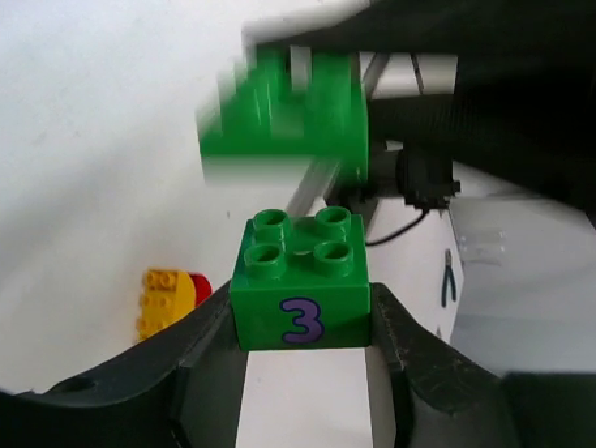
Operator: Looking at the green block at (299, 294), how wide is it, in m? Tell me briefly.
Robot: My estimate is 0.032 meters.
